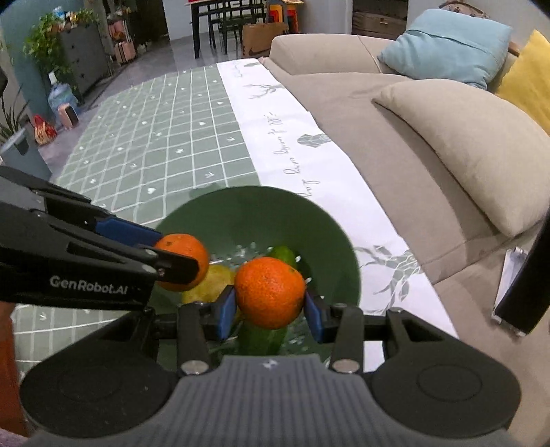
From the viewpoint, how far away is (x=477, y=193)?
295 mm

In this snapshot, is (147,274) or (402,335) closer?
(402,335)

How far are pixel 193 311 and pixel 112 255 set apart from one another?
40 millimetres

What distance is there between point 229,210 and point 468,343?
32.1 centimetres

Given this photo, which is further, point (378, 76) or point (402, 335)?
point (378, 76)

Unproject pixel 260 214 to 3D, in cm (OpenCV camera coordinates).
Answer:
(-1.3, -1.8, 27.3)

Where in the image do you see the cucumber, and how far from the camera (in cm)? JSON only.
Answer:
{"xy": [263, 339], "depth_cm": 19.8}

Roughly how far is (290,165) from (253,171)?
5.8 centimetres

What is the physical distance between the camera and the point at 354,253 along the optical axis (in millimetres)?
203

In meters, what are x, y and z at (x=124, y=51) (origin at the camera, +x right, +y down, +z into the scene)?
(-2.382, -2.925, 2.880)

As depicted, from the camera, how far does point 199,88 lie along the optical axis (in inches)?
25.67

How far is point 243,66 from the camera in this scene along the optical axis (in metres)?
0.765

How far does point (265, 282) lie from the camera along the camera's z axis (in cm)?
12.5

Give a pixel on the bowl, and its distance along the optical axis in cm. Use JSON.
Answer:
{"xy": [330, 241], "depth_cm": 23.2}

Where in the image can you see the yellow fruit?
[210,284]

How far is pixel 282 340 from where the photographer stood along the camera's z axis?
205 millimetres

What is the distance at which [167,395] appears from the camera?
0.146 feet

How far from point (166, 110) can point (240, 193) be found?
0.482m

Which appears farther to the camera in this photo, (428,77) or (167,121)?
(428,77)

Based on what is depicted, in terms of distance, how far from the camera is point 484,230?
31.5 centimetres
